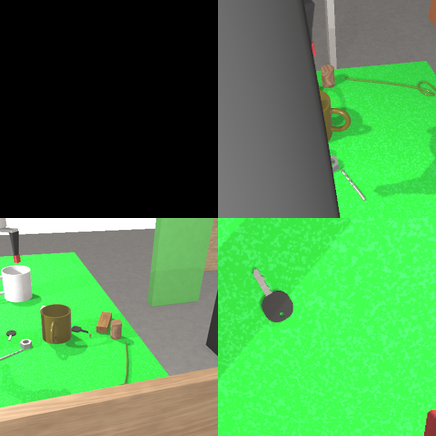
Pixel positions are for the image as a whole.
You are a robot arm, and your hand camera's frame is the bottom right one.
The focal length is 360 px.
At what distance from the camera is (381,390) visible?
1.091 feet

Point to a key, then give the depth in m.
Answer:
(273, 302), 0.296 m

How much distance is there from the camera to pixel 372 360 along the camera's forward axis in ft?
1.06

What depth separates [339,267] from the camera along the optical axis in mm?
296

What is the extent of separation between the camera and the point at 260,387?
1.053ft

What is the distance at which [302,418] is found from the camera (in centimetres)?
33.4
